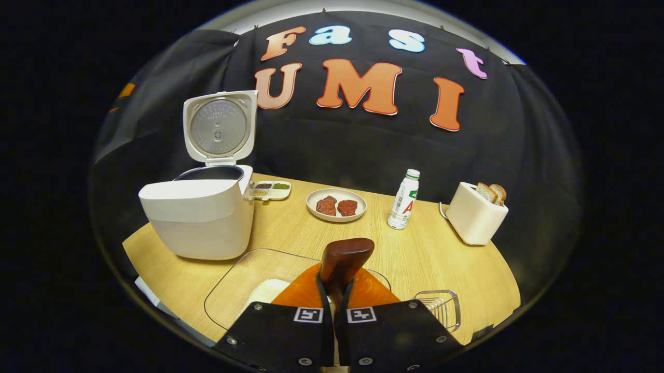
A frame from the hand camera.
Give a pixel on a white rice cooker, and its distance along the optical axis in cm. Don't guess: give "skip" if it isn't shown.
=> <197, 223>, 18.9 centimeters
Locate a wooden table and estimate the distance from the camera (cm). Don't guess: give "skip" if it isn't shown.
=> <446, 269>, 27.3 centimeters
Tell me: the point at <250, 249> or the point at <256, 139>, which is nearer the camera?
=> I'd say the point at <250, 249>.
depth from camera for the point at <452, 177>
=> The depth is 66.3 centimeters.
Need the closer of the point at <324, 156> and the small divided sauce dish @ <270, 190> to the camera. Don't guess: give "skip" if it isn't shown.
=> The small divided sauce dish @ <270, 190> is nearer.
